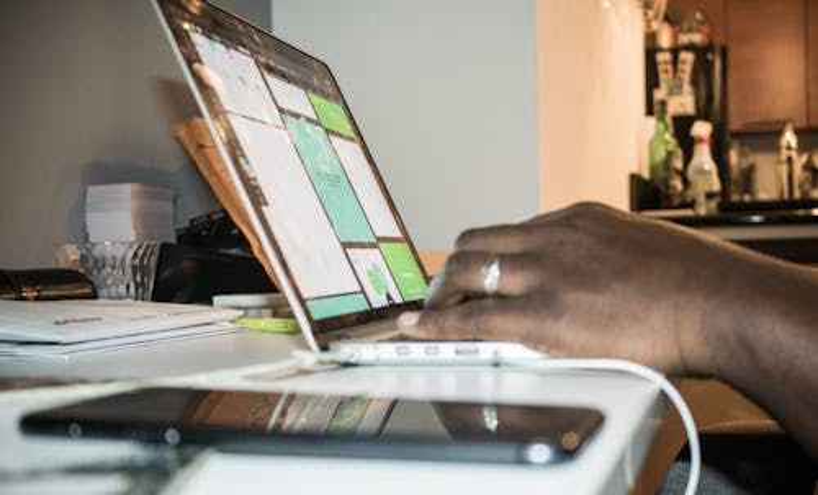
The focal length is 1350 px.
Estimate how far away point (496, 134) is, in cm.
160.9
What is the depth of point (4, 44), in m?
1.272
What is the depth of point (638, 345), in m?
0.924
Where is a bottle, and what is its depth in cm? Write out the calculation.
Pixel: (666, 160)
Edge pixels: (660, 100), (669, 206)
Size in the image = sqrt((669 - 660)**2 + (206 - 100)**2) = 106 px
Real size ~ 27.0 cm
Depth = focal length * real size / size in the image = 1350 * 27.0 / 106 = 343.9 cm
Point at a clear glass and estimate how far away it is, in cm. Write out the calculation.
Pixel: (115, 267)
Edge pixels: (58, 254), (154, 275)
Size in the image = sqrt((154 - 58)**2 + (275 - 254)**2) = 98 px
Real size ~ 9.3 cm
Depth = focal length * real size / size in the image = 1350 * 9.3 / 98 = 128.1 cm
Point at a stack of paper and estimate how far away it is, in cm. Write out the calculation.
Pixel: (130, 213)
Edge pixels: (85, 211), (172, 214)
Size in the image = sqrt((172 - 85)**2 + (214 - 211)**2) = 87 px
Real size ~ 8.7 cm
Depth = focal length * real size / size in the image = 1350 * 8.7 / 87 = 135.0 cm
